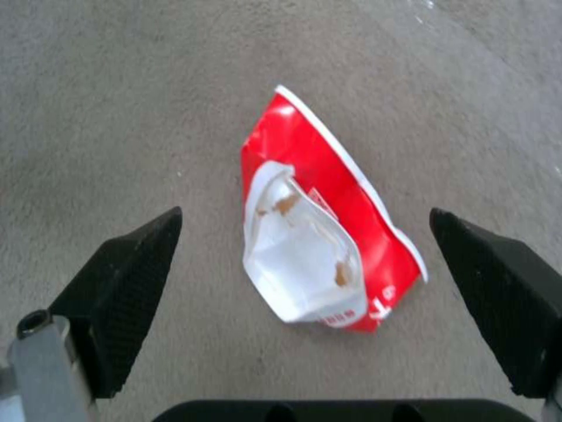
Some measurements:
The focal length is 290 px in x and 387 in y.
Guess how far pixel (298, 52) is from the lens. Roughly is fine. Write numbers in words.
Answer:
Twenty-six centimetres
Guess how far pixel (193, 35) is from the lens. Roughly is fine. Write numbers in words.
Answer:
Twenty-six centimetres
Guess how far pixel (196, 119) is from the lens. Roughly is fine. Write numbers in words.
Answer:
Twenty-five centimetres
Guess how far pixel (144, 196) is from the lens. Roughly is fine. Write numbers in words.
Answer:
Twenty-four centimetres
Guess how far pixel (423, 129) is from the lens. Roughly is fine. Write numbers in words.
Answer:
Twenty-five centimetres
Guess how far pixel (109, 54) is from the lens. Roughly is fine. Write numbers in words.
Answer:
Twenty-five centimetres
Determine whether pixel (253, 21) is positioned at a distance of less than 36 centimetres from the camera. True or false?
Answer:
True
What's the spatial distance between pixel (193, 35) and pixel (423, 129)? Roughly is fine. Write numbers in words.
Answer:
Twenty-one centimetres
